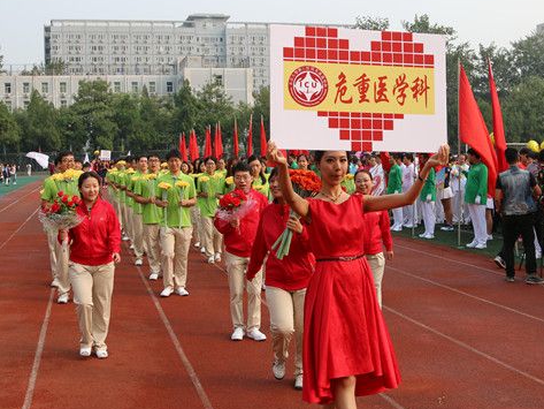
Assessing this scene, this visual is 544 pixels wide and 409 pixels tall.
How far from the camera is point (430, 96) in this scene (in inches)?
220

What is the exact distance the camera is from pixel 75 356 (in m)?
7.38

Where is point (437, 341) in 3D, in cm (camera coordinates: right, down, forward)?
(168, 139, 793)

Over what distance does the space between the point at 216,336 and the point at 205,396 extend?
209 centimetres

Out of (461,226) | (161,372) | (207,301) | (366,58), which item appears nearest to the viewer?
(366,58)

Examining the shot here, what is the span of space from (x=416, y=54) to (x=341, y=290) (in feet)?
6.65

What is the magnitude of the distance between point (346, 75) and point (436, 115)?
0.73 m

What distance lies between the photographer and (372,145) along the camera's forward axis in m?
5.34

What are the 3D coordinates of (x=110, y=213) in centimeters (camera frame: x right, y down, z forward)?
(-155, 9, 750)

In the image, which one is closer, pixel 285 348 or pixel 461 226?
pixel 285 348

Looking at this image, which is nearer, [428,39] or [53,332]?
[428,39]

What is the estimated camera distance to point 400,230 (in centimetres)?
1955

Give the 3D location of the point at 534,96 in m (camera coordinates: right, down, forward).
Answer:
(18.36, -7.57, 54.67)

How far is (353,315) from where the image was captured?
14.9 ft

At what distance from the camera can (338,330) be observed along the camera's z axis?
4542mm

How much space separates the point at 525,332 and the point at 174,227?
4712 mm

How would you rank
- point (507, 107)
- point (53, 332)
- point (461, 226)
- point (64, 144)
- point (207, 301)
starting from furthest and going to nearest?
point (64, 144)
point (507, 107)
point (461, 226)
point (207, 301)
point (53, 332)

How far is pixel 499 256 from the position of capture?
1269 cm

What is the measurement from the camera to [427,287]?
11318mm

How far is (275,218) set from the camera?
6.33m

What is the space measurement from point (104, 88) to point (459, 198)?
62339 mm

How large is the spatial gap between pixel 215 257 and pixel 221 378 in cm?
774

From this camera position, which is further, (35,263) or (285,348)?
(35,263)
